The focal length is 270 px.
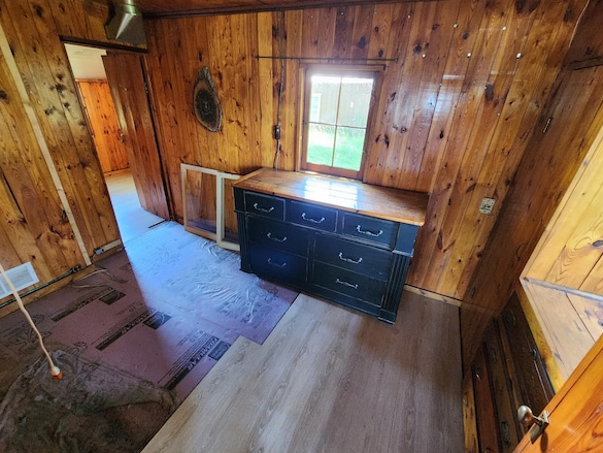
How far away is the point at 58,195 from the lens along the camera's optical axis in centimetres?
232

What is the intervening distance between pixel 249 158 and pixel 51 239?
6.10ft

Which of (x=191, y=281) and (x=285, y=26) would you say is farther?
(x=191, y=281)

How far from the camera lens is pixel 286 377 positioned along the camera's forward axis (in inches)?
65.8

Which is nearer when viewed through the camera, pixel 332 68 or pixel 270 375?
pixel 270 375

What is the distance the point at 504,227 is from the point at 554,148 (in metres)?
0.56

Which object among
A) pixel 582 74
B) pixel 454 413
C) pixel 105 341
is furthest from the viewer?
pixel 105 341

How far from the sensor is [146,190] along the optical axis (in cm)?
366

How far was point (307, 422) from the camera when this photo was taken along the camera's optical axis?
1.45 metres

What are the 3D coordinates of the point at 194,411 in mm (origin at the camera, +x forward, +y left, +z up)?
(1484, 598, -1027)

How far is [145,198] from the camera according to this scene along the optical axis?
12.3ft

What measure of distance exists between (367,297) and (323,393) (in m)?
0.78

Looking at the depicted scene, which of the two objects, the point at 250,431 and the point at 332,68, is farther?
the point at 332,68

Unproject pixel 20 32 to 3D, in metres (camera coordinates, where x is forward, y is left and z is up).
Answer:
(1.91, 1.97, 1.36)

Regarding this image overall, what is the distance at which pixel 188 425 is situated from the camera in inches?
55.8

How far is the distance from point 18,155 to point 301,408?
2674 mm

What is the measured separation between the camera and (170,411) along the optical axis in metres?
1.48

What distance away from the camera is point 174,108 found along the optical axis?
9.55ft

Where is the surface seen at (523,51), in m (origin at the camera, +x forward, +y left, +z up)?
(1.59, -1.29, 1.02)

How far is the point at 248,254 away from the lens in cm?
252

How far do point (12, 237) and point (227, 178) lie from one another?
175 centimetres

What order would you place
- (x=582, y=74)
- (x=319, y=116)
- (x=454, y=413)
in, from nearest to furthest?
(x=582, y=74)
(x=454, y=413)
(x=319, y=116)

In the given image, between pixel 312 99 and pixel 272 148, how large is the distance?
0.56 metres
